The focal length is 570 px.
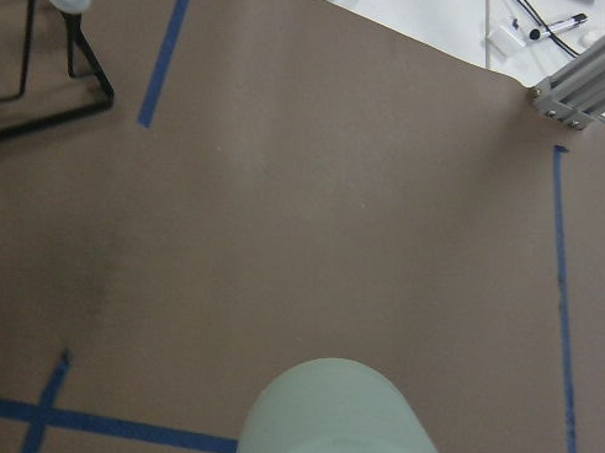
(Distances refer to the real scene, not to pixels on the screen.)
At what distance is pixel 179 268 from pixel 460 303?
232mm

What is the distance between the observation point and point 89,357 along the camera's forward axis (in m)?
0.35

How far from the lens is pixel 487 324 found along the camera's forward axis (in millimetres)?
475

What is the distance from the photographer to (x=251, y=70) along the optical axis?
0.47 m

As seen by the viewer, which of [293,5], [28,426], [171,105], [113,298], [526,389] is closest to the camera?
[28,426]

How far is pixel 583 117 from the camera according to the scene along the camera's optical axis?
23.27 inches

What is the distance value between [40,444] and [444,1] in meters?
0.71

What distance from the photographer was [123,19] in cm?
44.1

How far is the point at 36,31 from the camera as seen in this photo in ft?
1.33

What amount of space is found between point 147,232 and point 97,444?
13.6cm

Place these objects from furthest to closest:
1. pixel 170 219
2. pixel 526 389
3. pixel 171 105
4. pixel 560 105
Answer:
pixel 560 105
pixel 526 389
pixel 171 105
pixel 170 219

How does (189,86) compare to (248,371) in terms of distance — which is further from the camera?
(189,86)

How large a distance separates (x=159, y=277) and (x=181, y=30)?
0.21 m

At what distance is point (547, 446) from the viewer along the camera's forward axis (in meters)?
0.46

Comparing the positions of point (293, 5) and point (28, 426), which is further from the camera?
point (293, 5)

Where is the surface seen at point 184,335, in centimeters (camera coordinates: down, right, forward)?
(7.1, -7.7, 37.4)

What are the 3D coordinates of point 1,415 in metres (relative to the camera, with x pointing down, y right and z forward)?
(0.105, -0.167, 0.318)

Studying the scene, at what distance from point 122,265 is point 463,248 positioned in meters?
0.28

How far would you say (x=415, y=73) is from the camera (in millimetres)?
548

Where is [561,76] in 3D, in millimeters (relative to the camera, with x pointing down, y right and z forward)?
(-148, 255, 564)

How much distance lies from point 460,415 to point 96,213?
0.30m

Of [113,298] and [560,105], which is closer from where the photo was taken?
[113,298]

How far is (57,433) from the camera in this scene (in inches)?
12.83
